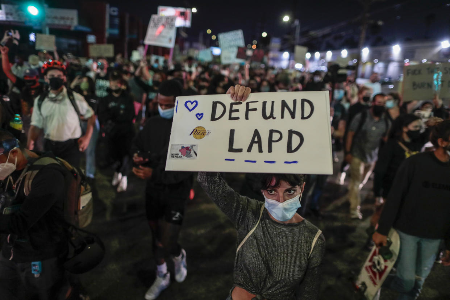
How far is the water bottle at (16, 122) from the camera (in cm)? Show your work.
Opposite edges: (16, 114), (16, 130)
Real size: about 17.2 cm
Size in pixels = 130 - 114 = 16 px
Focal length: about 270 px
Distance = focal length * real size / size in pixels = 270 * 17.2 / 16 = 290.2 cm
